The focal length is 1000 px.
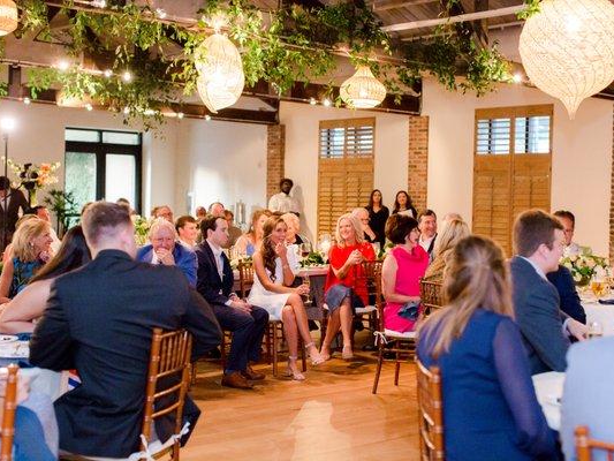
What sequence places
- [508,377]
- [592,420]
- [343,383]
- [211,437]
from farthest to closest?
[343,383]
[211,437]
[508,377]
[592,420]

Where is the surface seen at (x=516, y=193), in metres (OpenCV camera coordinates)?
(2.91, -0.52, 13.89)

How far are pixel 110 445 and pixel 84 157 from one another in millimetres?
16871

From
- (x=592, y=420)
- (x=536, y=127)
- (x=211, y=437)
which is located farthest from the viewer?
(x=536, y=127)

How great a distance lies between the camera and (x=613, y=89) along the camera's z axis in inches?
479

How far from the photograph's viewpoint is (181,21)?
817cm

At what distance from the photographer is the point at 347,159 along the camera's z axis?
16.6m

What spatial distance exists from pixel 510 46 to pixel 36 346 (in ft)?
33.0

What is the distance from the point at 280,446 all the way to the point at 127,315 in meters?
2.46

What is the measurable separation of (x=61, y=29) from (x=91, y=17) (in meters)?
3.95

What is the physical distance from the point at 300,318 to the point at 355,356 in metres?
1.14

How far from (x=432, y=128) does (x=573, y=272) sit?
7860 millimetres

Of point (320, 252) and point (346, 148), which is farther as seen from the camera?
point (346, 148)

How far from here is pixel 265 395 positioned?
726 centimetres

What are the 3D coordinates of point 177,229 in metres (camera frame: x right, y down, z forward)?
(-1.07, 0.00, 8.35)

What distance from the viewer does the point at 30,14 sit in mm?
7796

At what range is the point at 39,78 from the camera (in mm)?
10780

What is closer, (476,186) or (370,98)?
(370,98)

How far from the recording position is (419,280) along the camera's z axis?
7184 mm

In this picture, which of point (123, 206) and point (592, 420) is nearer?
point (592, 420)

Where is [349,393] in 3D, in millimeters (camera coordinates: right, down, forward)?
(314, 1199, 7375)

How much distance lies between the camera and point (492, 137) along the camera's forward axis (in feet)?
46.7

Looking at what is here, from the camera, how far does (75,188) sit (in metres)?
20.0
